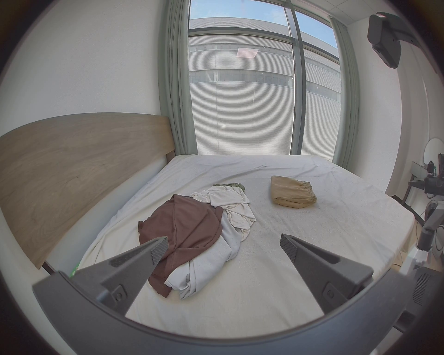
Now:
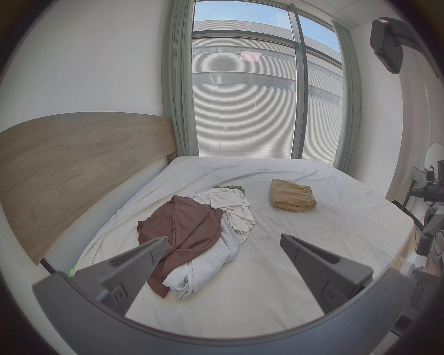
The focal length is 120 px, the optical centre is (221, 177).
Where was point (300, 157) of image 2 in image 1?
[299, 153]
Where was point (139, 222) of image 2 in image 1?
[140, 223]
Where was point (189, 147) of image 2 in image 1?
[188, 146]
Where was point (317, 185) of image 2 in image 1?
[316, 181]
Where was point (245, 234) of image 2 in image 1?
[245, 231]
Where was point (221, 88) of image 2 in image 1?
[218, 86]
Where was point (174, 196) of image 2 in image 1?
[174, 195]
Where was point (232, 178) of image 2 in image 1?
[232, 176]
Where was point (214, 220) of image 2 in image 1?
[215, 218]
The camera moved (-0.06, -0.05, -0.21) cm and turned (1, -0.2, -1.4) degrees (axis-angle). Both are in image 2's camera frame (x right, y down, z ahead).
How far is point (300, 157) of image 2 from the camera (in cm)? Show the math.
In image 1: (299, 153)
Lens distortion: too large to triangulate
Depth by eye ≈ 146.0 cm
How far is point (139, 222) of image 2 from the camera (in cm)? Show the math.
In image 1: (140, 223)
Lens distortion: too large to triangulate
Depth by eye ≈ 36.3 cm
